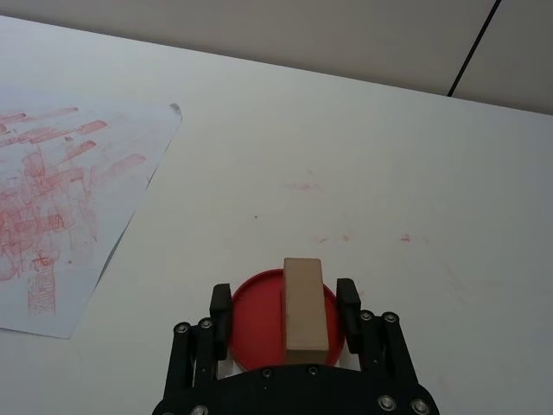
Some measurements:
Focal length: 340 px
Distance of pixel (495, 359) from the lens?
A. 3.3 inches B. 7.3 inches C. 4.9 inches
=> B.
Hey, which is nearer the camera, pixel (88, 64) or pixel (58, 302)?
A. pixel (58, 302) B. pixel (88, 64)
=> A.
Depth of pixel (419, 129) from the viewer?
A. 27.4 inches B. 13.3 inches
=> B.
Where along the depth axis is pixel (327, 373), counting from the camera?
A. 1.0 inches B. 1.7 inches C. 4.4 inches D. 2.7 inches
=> C.
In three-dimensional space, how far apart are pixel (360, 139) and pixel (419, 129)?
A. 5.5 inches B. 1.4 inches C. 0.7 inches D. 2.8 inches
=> D.
